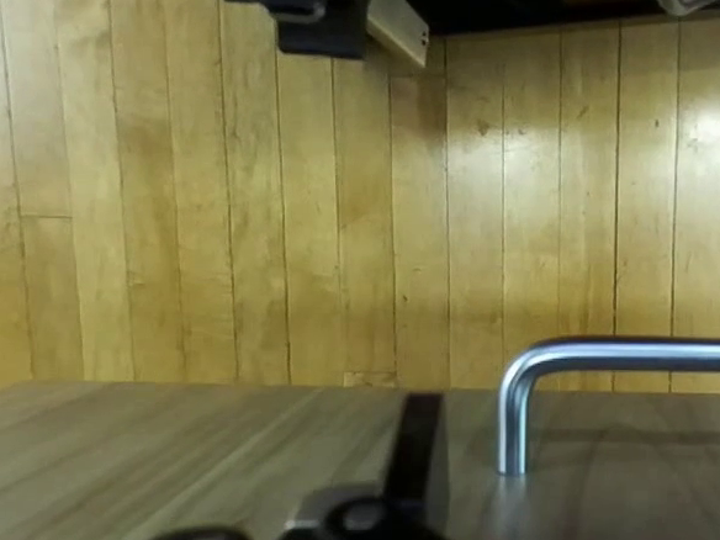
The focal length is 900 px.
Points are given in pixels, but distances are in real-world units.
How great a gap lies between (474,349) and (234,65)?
0.36m

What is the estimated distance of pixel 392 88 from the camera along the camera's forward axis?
0.88 meters

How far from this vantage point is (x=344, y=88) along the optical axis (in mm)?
893

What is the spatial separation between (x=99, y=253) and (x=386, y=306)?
0.29m

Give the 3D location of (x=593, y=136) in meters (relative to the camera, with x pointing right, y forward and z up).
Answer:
(0.222, 0.846, 0.128)

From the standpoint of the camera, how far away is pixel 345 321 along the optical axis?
0.92m

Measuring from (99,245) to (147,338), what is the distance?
0.336 ft

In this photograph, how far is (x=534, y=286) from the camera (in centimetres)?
87.1

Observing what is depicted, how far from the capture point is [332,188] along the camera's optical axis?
2.969 ft

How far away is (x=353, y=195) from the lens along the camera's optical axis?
2.957ft

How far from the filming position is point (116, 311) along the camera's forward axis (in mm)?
967

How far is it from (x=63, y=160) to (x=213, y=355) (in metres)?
0.24

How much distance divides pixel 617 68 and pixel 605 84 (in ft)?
0.06

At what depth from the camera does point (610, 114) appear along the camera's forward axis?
33.09 inches

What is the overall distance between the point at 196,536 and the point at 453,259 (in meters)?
0.78

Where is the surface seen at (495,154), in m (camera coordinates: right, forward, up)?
(0.130, 0.868, 0.111)

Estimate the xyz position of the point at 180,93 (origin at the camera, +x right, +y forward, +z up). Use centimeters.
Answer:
(-16.7, 92.9, 16.9)

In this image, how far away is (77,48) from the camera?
94.8cm
